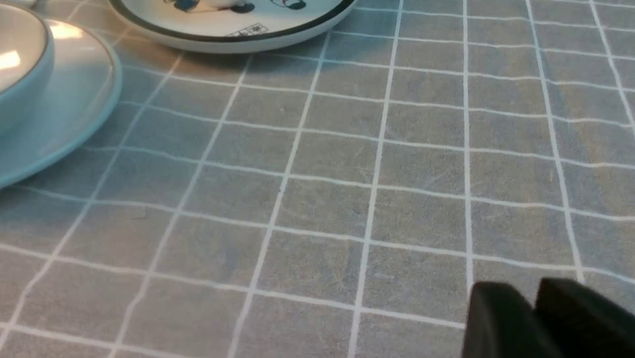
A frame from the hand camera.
Question: Please report how much more distance separates the camera from the surface at [258, 42] than from the surface at [470, 235].
(A) 13.4 in
(B) 3.5 in
(C) 26.1 in
(D) 6.9 in
Answer: B

Question: Less than 17 in from the camera: is that where the surface at [83, 240] is?
(A) Yes
(B) No
Answer: A

Question: Where along the depth axis is the surface at [479, 225], counting from the camera?
(A) 5.6 in
(B) 12.0 in
Answer: B

Question: What's the distance to the surface at [199, 240] from the camera position?
(A) 24.0 in
(B) 11.6 in
(C) 5.6 in
(D) 2.7 in
Answer: B

